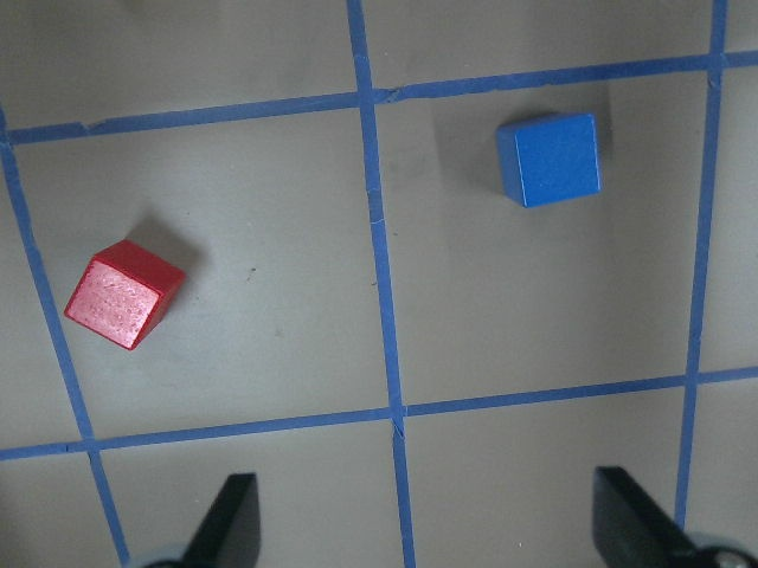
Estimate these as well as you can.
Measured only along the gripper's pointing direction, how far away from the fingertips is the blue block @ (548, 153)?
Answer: Around 18.8 centimetres
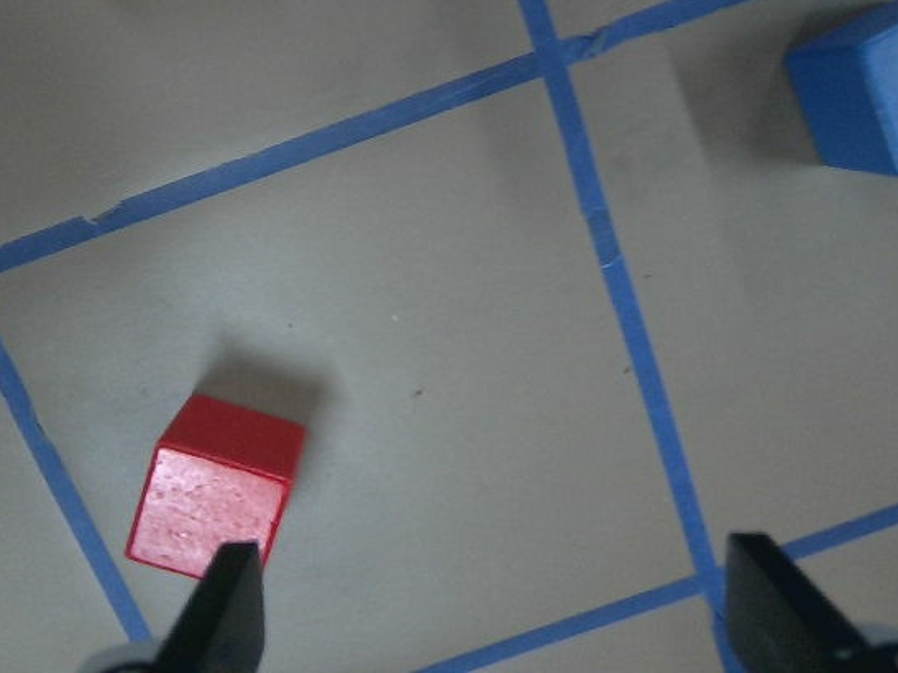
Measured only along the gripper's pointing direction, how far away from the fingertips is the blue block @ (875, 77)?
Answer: Around 10.4 centimetres
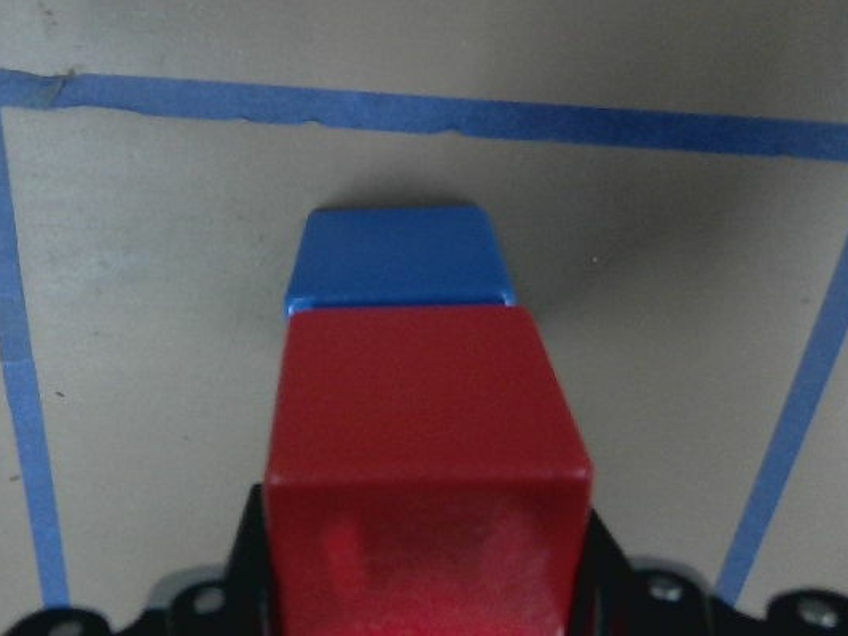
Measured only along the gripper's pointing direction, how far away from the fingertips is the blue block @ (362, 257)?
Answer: Around 2.0 centimetres
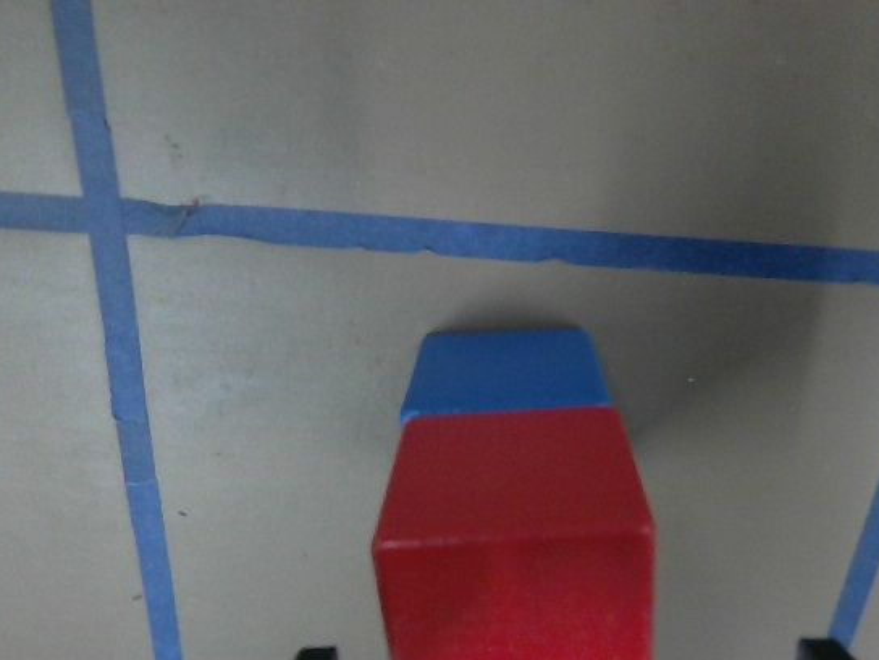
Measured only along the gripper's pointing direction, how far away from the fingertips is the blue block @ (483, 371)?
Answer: Around 3.9 centimetres
